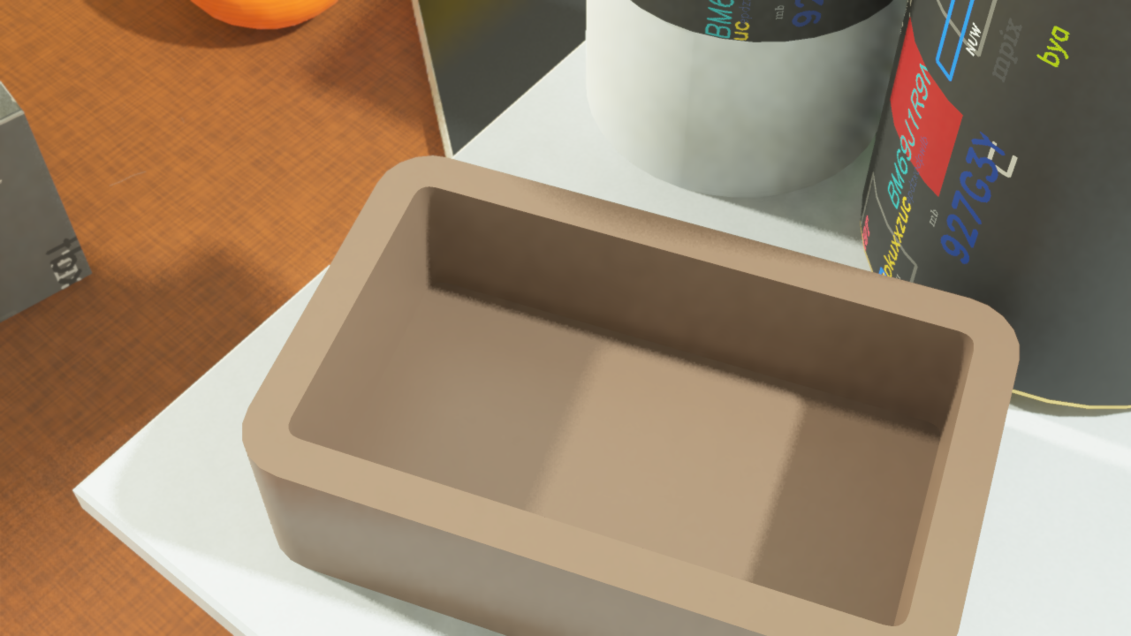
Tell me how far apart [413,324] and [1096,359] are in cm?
11.4

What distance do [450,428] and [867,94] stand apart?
0.098 m

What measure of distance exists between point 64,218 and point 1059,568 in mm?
346

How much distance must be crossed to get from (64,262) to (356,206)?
0.098 m

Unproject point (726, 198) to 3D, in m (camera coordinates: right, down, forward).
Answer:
(0.031, -0.023, 0.285)

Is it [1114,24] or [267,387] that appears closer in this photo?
[1114,24]

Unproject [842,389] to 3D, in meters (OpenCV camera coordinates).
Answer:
(0.047, 0.012, 0.253)

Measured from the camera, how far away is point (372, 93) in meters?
0.553

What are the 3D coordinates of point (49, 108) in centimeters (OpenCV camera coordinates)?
(-18.9, -7.7, 55.0)

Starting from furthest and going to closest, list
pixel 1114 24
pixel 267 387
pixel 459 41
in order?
pixel 459 41 > pixel 267 387 > pixel 1114 24

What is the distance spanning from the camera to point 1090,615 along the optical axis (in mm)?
234

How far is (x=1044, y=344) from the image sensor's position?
0.791ft

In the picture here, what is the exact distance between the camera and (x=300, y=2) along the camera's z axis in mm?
541

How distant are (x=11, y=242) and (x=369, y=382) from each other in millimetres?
263

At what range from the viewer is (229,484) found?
0.249 metres

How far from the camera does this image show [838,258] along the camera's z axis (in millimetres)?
276

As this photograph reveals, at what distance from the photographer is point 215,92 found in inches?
21.81

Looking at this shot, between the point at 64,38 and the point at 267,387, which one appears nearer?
the point at 267,387

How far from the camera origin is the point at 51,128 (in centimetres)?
54.4

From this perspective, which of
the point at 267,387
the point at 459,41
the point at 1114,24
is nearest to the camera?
the point at 1114,24

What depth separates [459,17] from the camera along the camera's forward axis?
56.3 cm

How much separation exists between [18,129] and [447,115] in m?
0.151
